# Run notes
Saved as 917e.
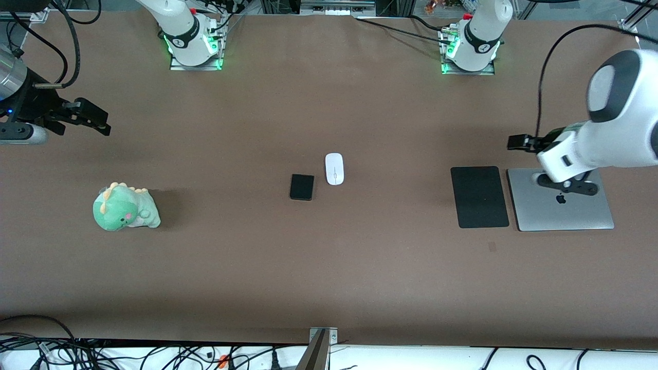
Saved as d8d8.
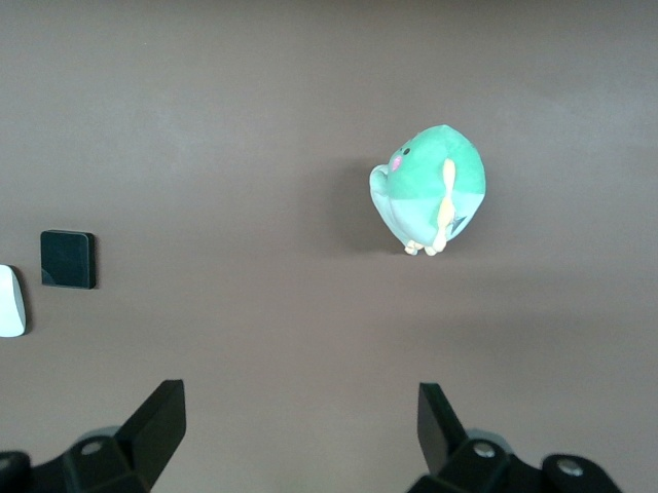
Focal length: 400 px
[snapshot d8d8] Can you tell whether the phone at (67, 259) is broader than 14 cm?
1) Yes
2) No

2

